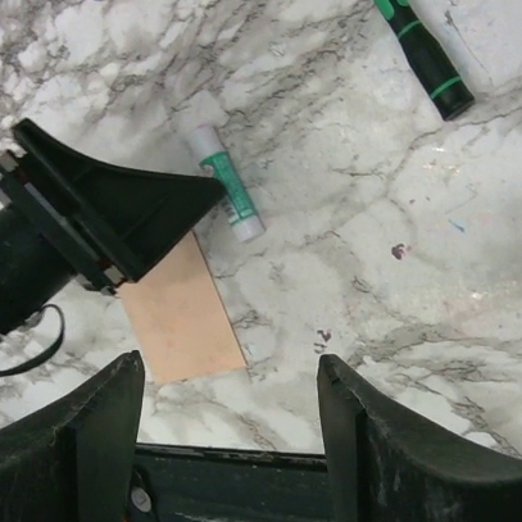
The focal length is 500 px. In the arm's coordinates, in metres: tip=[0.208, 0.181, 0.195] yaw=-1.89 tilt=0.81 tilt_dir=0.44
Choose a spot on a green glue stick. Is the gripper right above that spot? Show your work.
Green glue stick: at (203, 141)
Going straight down, the gripper lands at: (426, 253)
Offset right in the image ≈ -0.157 m
Offset up in the image ≈ 0.064 m
Image right, in the arm's axes = (cos(yaw), sin(yaw)) = (cos(-1.89), sin(-1.89)) = (-0.314, -0.949)
Image up, in the arm's axes = (-sin(yaw), cos(yaw)) = (0.949, -0.314)
Move = offset right × image right + offset up × image up = -0.157 × (-0.314, -0.949) + 0.064 × (0.949, -0.314) = (0.110, 0.129) m
Goal = tip + move = (0.208, 0.181) + (0.110, 0.129) = (0.318, 0.310) m
Distance to move = √(0.110² + 0.129²) = 0.170 m
Lined up (within 0.02 m)? 0.170 ≥ 0.02, so no
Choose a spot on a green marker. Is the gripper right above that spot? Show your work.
Green marker: at (426, 55)
Going straight down, the gripper lands at: (426, 253)
Offset right in the image ≈ -0.002 m
Offset up in the image ≈ 0.102 m
Image right, in the arm's axes = (cos(yaw), sin(yaw)) = (cos(-1.89), sin(-1.89)) = (-0.314, -0.949)
Image up, in the arm's axes = (-sin(yaw), cos(yaw)) = (0.949, -0.314)
Move = offset right × image right + offset up × image up = -0.002 × (-0.314, -0.949) + 0.102 × (0.949, -0.314) = (0.097, -0.030) m
Goal = tip + move = (0.208, 0.181) + (0.097, -0.030) = (0.305, 0.151) m
Distance to move = √(0.097² + (-0.030)²) = 0.102 m
Lined up (within 0.02 m)? 0.102 ≥ 0.02, so no
